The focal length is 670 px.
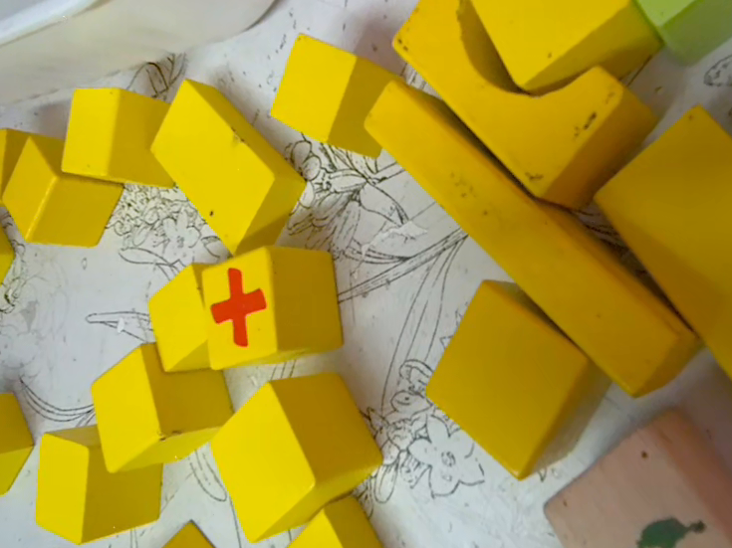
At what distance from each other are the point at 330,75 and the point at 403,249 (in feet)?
0.170

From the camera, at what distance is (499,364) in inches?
5.86

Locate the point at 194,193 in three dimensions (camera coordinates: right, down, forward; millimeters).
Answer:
(-58, -27, 236)

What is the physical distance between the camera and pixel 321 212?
0.221 meters

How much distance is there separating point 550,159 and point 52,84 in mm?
229

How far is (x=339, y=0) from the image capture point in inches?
8.65

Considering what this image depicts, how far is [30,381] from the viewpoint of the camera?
0.320 m

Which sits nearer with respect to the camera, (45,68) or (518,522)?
(518,522)

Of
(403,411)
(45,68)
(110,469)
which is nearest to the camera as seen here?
(403,411)

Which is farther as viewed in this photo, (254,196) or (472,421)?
(254,196)

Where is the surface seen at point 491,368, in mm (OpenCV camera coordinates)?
(28, 19, 150)

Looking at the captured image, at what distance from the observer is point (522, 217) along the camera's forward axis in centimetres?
14.6

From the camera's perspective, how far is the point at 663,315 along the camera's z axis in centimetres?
13.2

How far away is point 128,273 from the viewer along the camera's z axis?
280 millimetres

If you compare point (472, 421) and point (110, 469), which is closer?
point (472, 421)

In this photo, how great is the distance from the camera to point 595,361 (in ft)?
0.452

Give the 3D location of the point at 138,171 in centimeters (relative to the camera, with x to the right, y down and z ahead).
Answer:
(-8.3, -3.6, 25.2)

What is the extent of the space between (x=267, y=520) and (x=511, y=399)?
0.079 meters

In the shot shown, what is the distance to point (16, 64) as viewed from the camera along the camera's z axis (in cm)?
25.3

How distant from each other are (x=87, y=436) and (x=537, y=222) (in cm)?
18.0

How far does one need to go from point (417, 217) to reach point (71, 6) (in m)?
0.114

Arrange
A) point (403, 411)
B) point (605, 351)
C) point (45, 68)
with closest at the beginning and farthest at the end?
point (605, 351)
point (403, 411)
point (45, 68)

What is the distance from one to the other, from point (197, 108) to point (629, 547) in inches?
7.25
